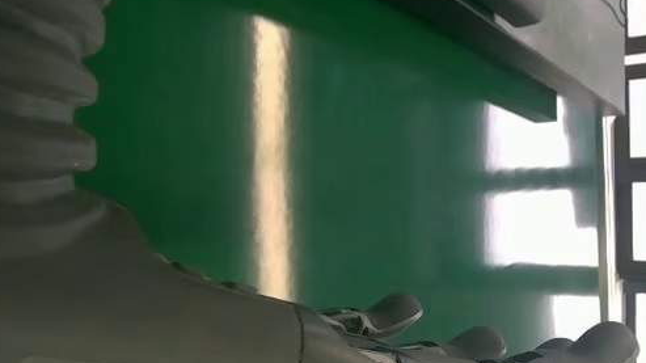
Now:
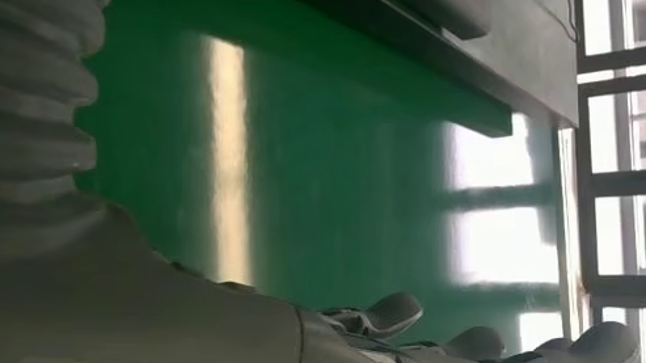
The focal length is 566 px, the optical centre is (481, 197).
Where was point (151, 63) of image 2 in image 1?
[216, 48]
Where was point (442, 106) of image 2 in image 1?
[485, 90]
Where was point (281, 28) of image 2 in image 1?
[337, 12]
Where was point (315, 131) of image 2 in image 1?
[367, 115]
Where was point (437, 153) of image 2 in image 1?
[475, 135]
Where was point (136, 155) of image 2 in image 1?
[202, 138]
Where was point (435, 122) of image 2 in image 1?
[476, 104]
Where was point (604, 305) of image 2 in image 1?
[637, 292]
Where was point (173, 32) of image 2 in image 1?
[237, 17]
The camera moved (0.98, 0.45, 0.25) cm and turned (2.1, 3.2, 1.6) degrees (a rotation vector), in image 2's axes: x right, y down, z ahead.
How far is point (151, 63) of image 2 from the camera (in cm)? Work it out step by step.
Match in image 1: (216, 48)
Lens distortion: small
Corrected for the turn = (216, 48) rotated by (-2.1, -3.2, -1.6) degrees = (175, 74)
Parallax in x = 175 - 151 = 24 px
Pixels from centre = 175 - 481 = -306 px
Depth = (focal length × move right - pixels from centre × move ahead) / parallax = (566 × 0.98 - (-306) × 0.25) / 24 = (554.68 - (-76.5)) / 24 = 631.18 / 24 = 26.3 cm
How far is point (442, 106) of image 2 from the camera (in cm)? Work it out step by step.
Match in image 1: (485, 90)
Lens distortion: small
Corrected for the turn = (485, 90) rotated by (-2.1, -3.2, -1.6) degrees = (451, 112)
Parallax in x = 451 - 442 = 9 px, too small to triangulate
Depth by eye ≈ 48.0 cm
